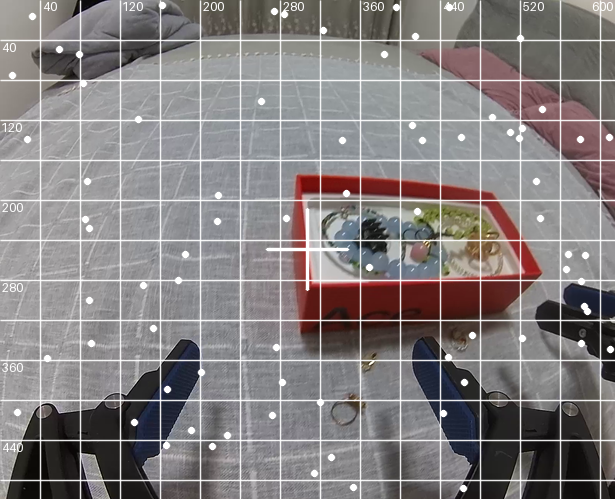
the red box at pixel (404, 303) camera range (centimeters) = 15.7
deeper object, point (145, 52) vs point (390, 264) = point (145, 52)
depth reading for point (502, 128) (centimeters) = 47.4
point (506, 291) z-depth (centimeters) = 16.5
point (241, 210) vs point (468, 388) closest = point (468, 388)
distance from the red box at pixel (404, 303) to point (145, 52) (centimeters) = 110.2
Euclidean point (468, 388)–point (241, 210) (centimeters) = 21.1
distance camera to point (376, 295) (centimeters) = 14.6
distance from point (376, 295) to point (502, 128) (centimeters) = 61.3
